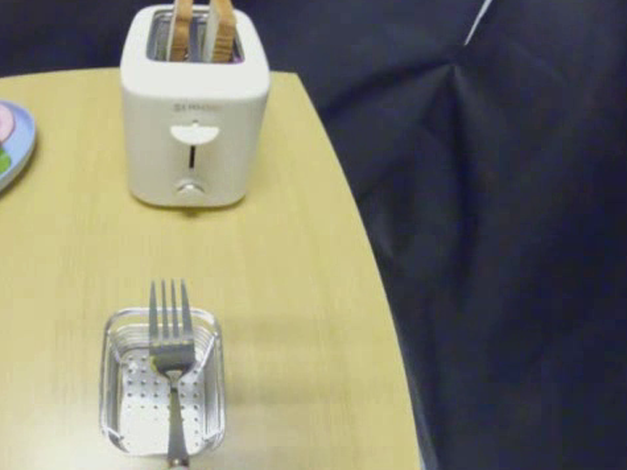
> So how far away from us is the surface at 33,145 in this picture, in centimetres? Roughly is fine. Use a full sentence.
Relative to the camera, the surface at 33,145 sits at a depth of 40 centimetres.
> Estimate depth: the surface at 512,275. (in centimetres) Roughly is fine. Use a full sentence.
The surface at 512,275 sits 74 centimetres from the camera.
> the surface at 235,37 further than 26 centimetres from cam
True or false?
True.
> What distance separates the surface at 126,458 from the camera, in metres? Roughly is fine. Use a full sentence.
The camera sees the surface at 126,458 at a depth of 0.26 metres.
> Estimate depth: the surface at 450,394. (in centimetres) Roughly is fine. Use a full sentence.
From where the picture was taken, the surface at 450,394 is about 88 centimetres away.
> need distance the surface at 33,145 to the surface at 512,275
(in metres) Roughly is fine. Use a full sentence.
The distance separating the surface at 33,145 and the surface at 512,275 is roughly 0.80 metres.
